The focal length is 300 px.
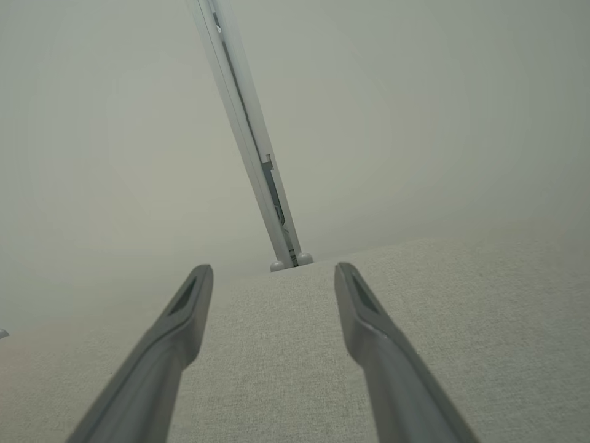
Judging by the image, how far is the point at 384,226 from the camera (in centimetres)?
76.2

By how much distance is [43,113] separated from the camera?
648 millimetres

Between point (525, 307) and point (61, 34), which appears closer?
point (525, 307)

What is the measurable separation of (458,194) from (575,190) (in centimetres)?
25.7

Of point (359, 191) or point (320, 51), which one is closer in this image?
point (320, 51)

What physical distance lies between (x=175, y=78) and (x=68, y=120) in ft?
0.89

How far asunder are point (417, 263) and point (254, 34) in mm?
530

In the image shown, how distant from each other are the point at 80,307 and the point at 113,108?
59.5cm

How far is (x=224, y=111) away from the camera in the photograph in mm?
662

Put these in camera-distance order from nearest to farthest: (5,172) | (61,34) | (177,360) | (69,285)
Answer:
1. (177,360)
2. (61,34)
3. (5,172)
4. (69,285)

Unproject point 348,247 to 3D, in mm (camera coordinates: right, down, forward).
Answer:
(133, 66, 784)

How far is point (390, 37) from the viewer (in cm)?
61.7

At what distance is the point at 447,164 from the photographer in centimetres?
70.3

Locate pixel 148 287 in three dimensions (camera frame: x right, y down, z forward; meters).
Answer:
(-0.419, 0.188, 0.819)

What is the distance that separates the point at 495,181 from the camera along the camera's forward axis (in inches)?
28.12

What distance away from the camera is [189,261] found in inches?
31.00

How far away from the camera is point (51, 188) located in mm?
711

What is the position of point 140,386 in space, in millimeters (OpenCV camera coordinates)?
(-33, 35, 59)

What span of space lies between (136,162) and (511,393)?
759 millimetres

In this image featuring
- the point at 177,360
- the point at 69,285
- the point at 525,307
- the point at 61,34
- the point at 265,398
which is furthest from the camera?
the point at 69,285

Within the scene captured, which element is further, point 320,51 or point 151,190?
point 151,190

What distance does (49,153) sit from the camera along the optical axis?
68.0 cm

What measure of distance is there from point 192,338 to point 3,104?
0.90 meters
